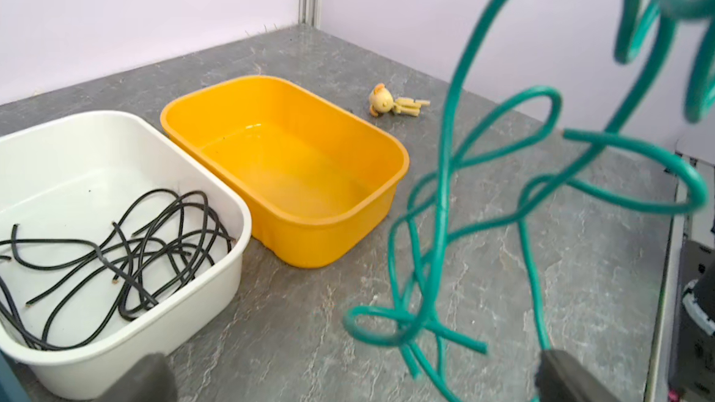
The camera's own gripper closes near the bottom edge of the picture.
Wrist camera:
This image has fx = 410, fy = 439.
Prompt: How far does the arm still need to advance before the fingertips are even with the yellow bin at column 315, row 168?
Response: about 35.4 cm

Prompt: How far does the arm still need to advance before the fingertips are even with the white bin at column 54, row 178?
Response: about 28.5 cm

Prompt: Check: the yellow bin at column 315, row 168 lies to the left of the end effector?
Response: yes

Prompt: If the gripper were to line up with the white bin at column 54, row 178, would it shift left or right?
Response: left

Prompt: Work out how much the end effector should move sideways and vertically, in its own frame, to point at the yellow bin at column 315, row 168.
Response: left 2.9 cm, down 15.0 cm

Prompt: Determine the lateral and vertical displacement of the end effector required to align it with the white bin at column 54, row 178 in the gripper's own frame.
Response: left 27.8 cm, down 11.9 cm

